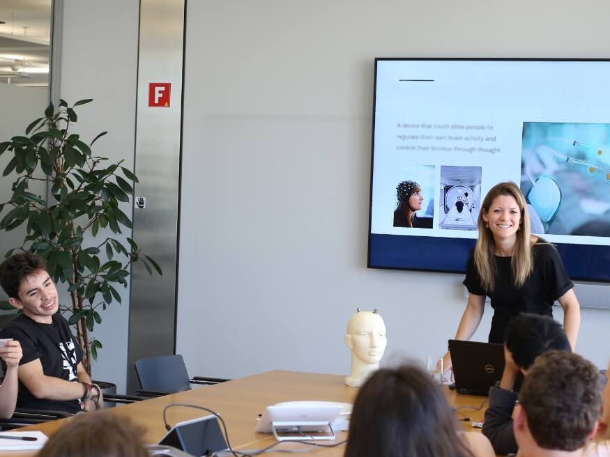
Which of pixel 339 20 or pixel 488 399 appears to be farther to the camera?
pixel 339 20

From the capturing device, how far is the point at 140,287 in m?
7.70

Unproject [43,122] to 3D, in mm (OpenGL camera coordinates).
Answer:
(-1713, 697, -7348)

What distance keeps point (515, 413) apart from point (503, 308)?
254cm

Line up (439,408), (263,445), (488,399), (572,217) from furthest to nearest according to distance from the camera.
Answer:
(572,217), (488,399), (263,445), (439,408)

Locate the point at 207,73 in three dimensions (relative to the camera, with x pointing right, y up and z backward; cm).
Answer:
(-65, 103, -750)

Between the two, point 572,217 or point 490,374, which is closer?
point 490,374

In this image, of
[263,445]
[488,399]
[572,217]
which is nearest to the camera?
[263,445]

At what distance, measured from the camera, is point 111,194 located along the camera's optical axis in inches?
283

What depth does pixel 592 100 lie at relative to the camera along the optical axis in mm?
6635

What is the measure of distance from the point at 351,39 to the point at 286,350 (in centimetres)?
206

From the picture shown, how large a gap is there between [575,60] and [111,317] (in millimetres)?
3543

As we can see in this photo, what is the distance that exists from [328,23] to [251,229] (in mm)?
1430

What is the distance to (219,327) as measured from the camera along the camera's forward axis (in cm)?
753

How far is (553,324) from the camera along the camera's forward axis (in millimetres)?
3735

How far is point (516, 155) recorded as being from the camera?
6770mm

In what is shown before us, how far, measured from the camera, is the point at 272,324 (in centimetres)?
740

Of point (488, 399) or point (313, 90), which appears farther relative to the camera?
point (313, 90)

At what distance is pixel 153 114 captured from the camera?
7627 millimetres

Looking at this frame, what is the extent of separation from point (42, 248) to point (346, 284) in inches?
76.0

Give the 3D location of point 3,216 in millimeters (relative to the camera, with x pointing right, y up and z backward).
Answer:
(-2031, 82, -7534)

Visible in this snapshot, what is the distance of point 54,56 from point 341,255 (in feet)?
8.27

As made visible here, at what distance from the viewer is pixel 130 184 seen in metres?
7.74
